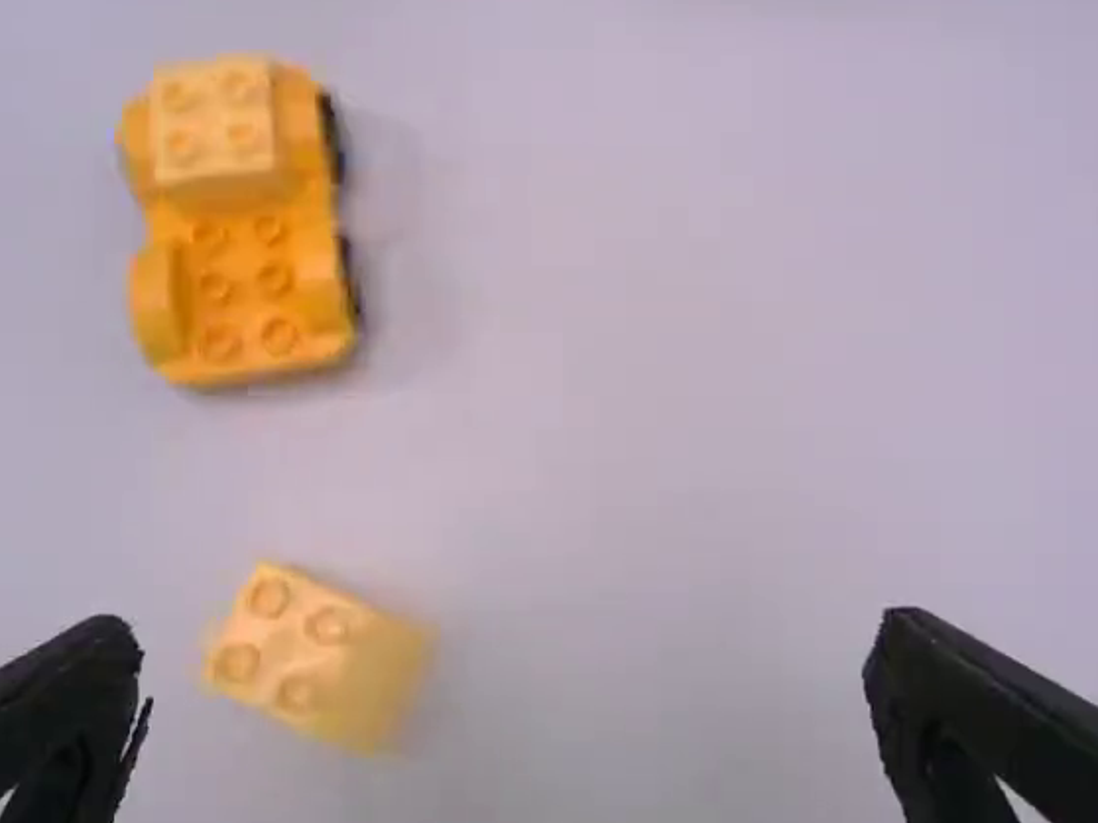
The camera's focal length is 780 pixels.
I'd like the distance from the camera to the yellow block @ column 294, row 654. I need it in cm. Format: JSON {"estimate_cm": 17.5}
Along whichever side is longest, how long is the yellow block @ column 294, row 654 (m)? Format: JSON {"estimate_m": 0.052}
